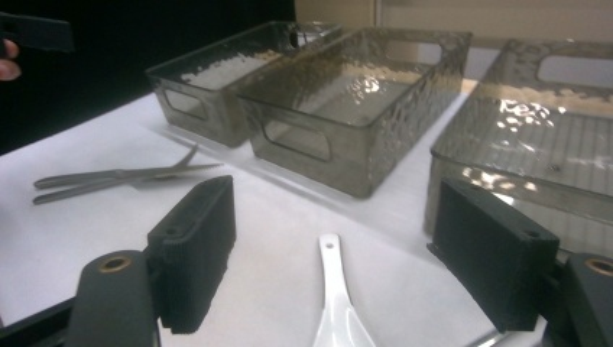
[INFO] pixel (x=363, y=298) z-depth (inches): 8
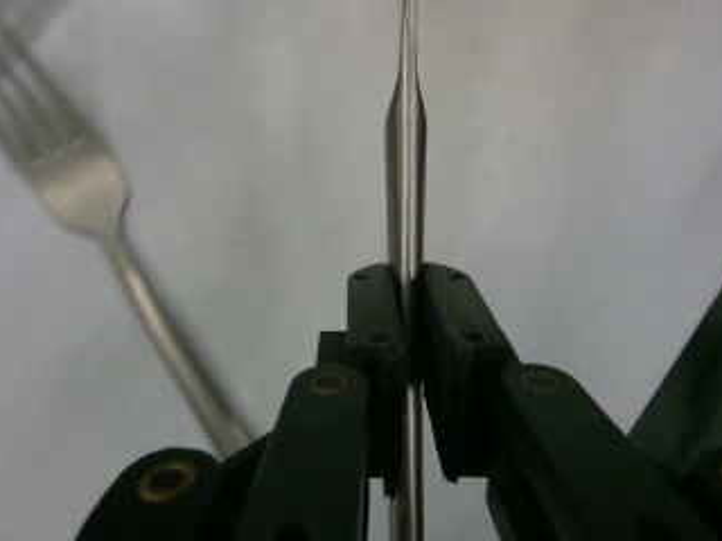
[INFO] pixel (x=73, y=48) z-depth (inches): 6
